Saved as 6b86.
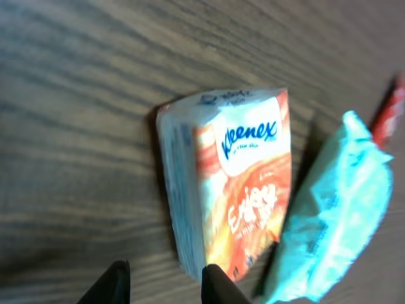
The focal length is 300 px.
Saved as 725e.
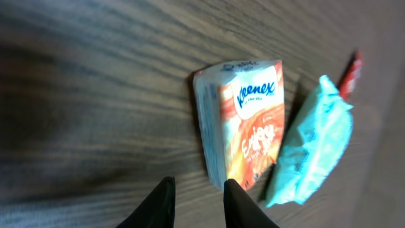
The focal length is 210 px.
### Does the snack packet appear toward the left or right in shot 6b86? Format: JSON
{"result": "right"}

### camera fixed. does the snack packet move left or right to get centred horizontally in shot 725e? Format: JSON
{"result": "left"}

